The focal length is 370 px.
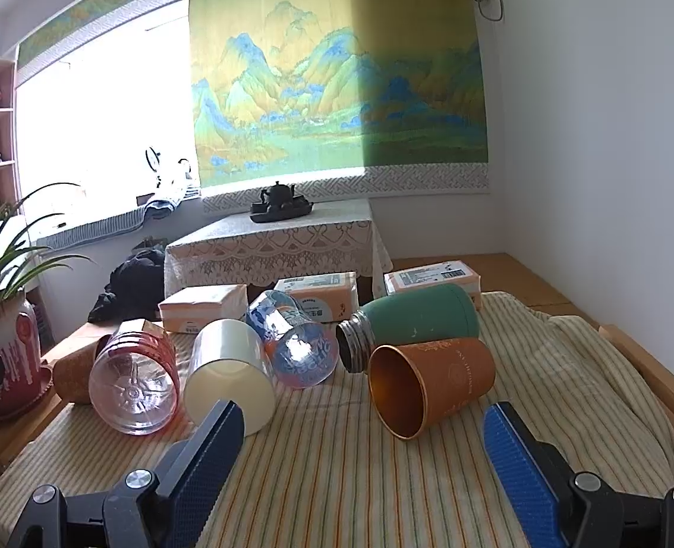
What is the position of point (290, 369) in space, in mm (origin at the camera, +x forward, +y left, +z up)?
(324, 43, -86)

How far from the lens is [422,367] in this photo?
23.4 centimetres

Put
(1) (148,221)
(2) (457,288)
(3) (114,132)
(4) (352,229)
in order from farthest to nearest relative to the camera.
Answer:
1. (3) (114,132)
2. (1) (148,221)
3. (4) (352,229)
4. (2) (457,288)

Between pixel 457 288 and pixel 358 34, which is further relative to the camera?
pixel 358 34

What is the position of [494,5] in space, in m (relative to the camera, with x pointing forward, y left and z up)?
(1.307, -0.727, 1.341)

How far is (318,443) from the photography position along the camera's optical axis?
259mm

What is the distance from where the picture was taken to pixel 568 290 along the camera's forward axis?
3.831ft

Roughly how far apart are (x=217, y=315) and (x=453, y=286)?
0.301 metres

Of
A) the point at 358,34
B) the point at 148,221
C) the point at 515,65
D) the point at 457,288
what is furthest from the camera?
the point at 148,221

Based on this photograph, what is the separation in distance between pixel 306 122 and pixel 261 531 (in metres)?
1.741

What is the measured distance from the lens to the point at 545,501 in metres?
0.059

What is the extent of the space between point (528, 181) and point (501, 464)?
163.4cm

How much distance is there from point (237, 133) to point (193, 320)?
4.864 ft

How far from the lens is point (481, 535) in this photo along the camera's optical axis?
15.9 centimetres

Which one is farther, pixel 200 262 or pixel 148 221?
pixel 148 221

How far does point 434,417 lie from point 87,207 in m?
3.194

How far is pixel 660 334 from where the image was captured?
65.3 centimetres

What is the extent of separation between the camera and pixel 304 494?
21.1cm

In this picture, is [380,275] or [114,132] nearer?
[380,275]

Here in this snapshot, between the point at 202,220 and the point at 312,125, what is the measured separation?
74.1 cm

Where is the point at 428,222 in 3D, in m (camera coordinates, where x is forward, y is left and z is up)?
(1.794, -0.455, 0.265)

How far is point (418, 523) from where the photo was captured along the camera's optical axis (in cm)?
17.7

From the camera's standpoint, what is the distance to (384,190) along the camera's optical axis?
1.758m
